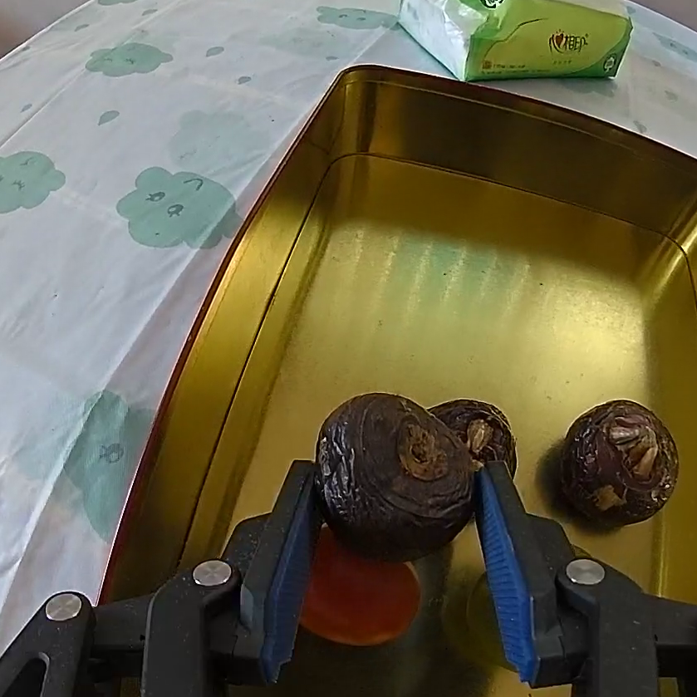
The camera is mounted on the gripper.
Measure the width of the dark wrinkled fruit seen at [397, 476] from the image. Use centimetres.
roughly 3.4 centimetres
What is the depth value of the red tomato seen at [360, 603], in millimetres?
Roughly 115 millimetres from the viewpoint.
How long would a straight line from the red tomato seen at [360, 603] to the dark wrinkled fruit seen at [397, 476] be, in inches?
Roughly 1.5 inches in a straight line.
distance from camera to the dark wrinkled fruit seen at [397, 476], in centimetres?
Roughly 10.5 centimetres.
